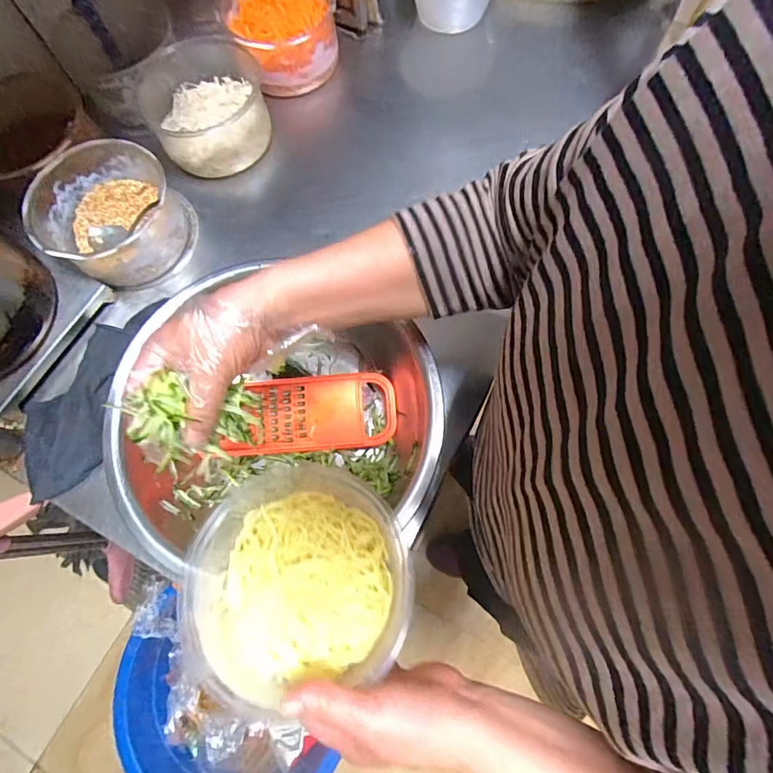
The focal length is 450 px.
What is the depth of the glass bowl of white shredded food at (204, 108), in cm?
65.0
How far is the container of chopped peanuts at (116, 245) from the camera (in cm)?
60.1
